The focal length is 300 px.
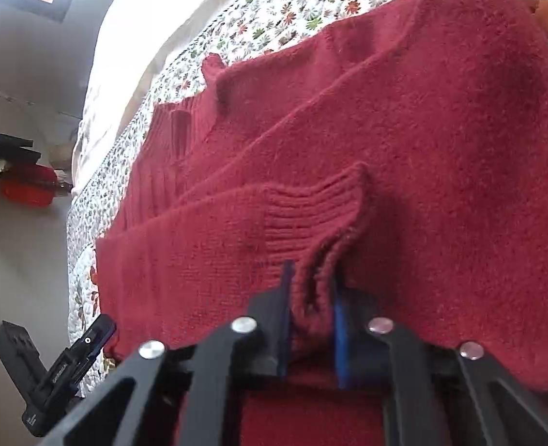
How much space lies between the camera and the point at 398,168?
11.2 cm

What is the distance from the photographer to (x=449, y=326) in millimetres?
88

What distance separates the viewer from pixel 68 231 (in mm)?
732

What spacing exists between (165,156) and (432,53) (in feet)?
0.820

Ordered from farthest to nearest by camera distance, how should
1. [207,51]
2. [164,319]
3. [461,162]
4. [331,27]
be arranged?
[207,51] > [164,319] > [331,27] > [461,162]

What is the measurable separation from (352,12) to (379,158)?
0.374 ft

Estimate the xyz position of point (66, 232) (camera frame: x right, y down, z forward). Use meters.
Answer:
(-1.578, 0.108, 1.842)

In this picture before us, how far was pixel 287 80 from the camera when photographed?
0.168m

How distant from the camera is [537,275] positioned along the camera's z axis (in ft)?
0.215

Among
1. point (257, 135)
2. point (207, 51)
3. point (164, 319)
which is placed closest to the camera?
point (257, 135)

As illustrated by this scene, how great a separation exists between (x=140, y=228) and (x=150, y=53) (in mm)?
343

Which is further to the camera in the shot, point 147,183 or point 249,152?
point 147,183

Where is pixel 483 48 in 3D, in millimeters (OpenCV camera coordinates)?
(73, -61, 72)

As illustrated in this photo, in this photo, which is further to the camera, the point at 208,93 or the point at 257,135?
the point at 208,93

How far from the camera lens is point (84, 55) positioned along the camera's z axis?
5.165ft

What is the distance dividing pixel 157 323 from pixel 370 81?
0.773ft

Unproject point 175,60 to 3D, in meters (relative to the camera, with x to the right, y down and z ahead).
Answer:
(-0.135, -0.204, 0.329)

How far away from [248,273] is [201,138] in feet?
0.432

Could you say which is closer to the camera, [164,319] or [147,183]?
[164,319]

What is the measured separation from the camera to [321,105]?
0.464ft

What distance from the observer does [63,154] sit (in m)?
1.850

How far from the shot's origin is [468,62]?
79 mm

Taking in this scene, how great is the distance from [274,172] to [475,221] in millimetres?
106
